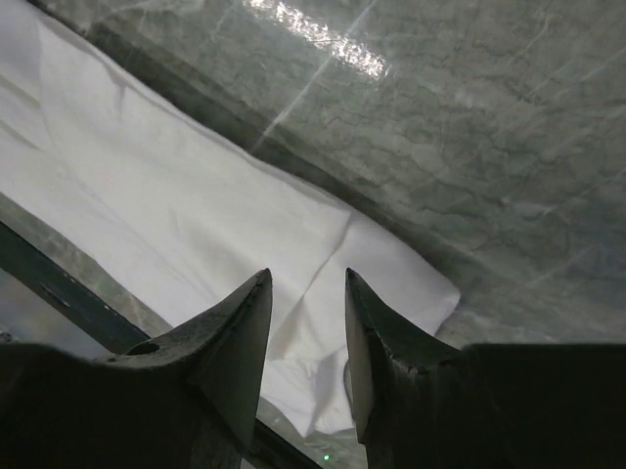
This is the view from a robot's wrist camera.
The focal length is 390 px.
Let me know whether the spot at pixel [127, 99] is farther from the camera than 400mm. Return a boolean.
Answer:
false
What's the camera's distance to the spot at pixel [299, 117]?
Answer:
around 171mm
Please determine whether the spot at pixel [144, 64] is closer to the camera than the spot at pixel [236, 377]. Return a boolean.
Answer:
false
